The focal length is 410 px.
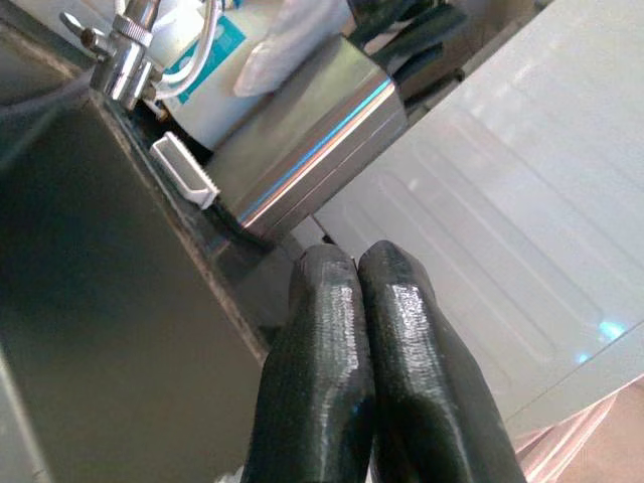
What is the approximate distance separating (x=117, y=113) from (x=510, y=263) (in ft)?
1.844

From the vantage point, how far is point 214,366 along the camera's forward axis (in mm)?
296

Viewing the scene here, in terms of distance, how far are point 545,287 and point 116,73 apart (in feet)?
1.967

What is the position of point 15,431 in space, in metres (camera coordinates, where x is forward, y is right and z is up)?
(0.326, -0.255, -0.158)

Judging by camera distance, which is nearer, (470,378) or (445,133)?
(470,378)

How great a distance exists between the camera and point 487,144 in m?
0.645

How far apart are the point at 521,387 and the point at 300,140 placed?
1.524 ft

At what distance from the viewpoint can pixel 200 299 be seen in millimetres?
311

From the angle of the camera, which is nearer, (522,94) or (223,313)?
(223,313)

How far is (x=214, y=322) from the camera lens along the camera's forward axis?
0.304 m

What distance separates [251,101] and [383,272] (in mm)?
409

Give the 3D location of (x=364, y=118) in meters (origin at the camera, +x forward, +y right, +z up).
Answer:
(0.427, 0.042, 0.130)

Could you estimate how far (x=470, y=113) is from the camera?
660 millimetres

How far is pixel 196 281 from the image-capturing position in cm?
31.6

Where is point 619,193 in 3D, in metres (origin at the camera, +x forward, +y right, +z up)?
(0.583, 0.434, 0.067)

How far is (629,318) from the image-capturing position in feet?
1.818

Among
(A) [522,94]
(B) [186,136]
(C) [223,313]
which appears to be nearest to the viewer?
(C) [223,313]

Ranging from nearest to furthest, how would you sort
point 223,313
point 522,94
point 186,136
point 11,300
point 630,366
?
point 223,313 → point 11,300 → point 186,136 → point 630,366 → point 522,94

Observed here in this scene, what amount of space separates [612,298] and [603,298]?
0.037 feet

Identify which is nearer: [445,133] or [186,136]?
[186,136]

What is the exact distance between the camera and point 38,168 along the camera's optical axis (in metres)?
0.388

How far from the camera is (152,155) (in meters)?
0.383

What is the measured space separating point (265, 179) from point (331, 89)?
4.67 inches
